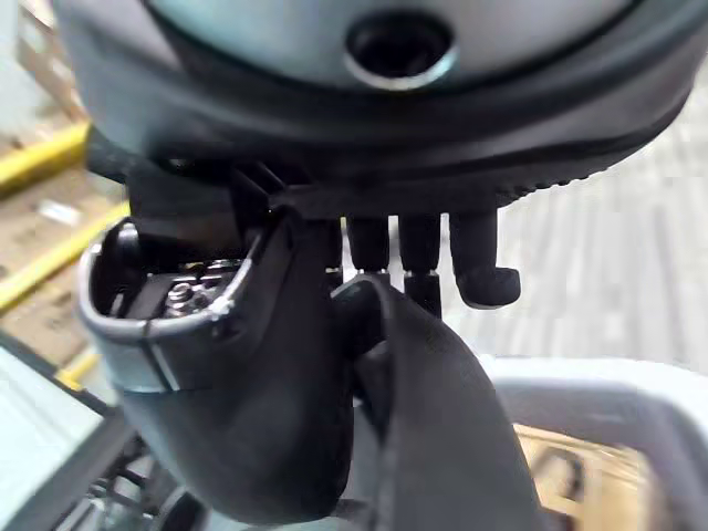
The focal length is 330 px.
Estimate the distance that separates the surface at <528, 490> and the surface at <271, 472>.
5.2 cm
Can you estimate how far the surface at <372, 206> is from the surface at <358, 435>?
5.5 cm
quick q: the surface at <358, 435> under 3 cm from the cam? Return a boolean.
false
